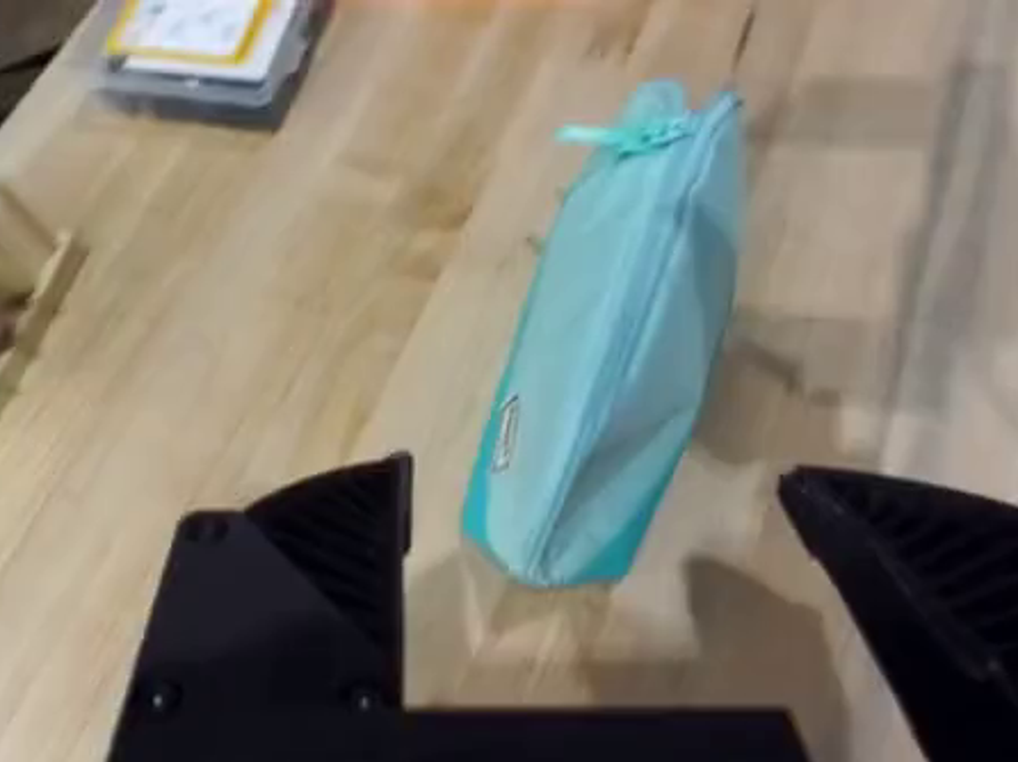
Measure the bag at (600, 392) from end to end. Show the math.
True size ≈ 22.9 cm
Opposite edges: (551, 584), (679, 87)
Size in the image = √((679 - 551)² + (584 - 87)²) = 513 px
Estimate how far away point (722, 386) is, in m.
0.397
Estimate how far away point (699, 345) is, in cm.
35.4
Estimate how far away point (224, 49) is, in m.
0.486
